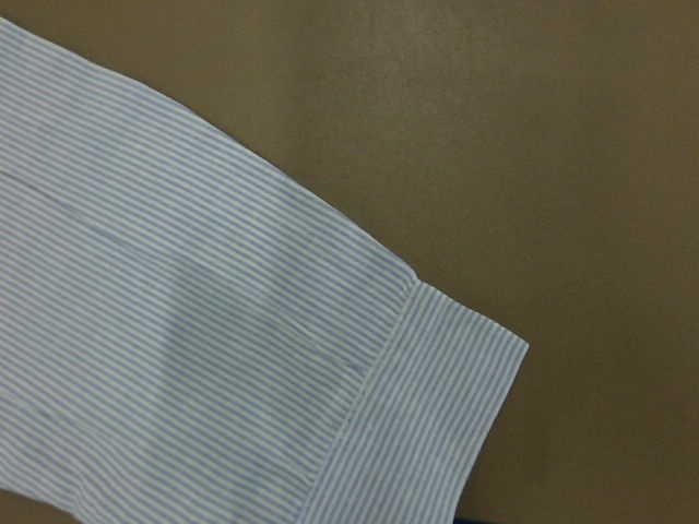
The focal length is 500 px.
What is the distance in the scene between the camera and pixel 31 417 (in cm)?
16.9

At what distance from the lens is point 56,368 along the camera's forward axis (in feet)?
0.562

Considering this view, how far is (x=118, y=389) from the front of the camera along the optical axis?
169 millimetres

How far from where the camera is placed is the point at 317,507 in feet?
0.530

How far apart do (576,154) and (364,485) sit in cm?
13.3

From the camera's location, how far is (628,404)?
0.552ft

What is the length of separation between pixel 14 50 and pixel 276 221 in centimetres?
11.8

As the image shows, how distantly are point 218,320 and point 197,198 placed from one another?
0.043 m

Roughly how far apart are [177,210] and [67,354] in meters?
0.062

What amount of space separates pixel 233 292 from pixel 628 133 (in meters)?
0.148

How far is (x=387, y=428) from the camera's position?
167mm

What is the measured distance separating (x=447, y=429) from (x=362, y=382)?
0.106ft

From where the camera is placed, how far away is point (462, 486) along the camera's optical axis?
165 mm

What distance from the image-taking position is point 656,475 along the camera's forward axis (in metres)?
0.166

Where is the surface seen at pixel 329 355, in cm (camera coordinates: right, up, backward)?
(-0.7, -3.2, -17.1)

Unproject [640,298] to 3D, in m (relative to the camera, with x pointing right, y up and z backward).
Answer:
(0.099, -0.013, -0.172)

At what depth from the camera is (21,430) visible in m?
0.169

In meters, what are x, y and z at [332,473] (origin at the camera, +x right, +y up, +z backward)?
(-0.006, -0.069, -0.164)
